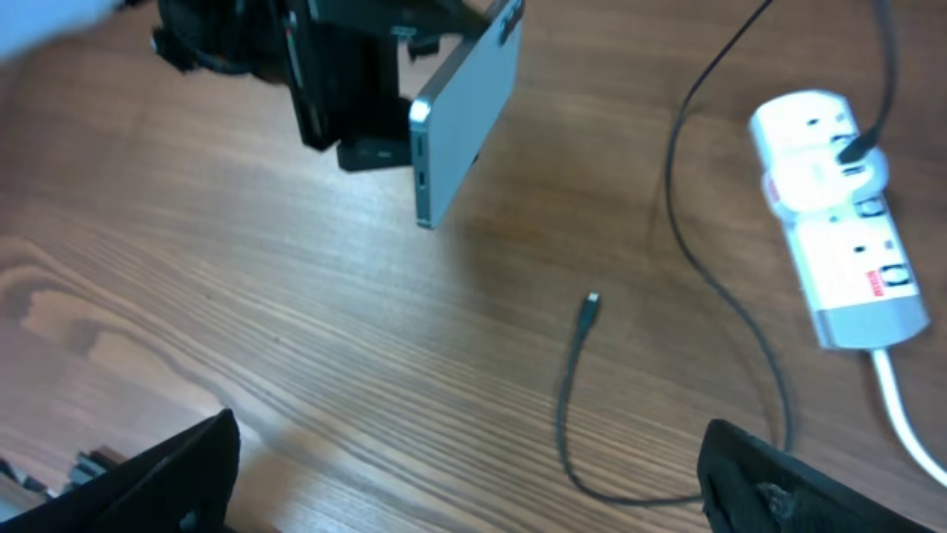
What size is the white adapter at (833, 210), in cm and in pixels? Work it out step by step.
True size ≈ 20.7 cm
Edge pixels: (801, 92), (871, 348)
Size in the image = sqrt((871 - 801)^2 + (348 - 92)^2) = 265 px
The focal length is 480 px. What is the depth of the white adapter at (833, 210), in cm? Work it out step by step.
Depth = focal length * true size / size in the image = 480 * 20.7 / 265 = 37.5 cm
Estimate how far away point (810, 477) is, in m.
0.069
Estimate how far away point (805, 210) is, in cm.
35.0
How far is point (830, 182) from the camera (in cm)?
34.1
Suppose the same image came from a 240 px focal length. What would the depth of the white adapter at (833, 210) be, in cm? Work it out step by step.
Depth = focal length * true size / size in the image = 240 * 20.7 / 265 = 18.7 cm
